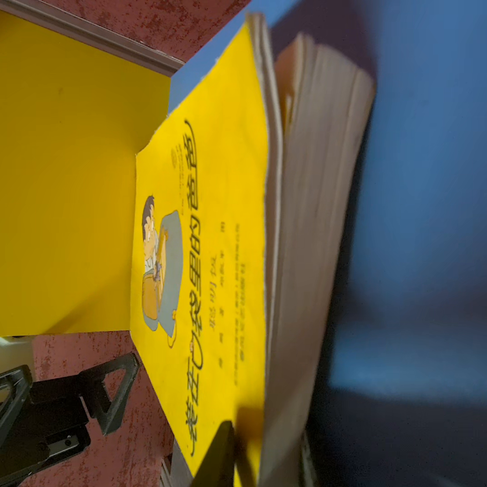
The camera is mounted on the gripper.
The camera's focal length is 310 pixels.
| the yellow book @ (243, 180) distance (gripper tips) | 0.073 metres. |
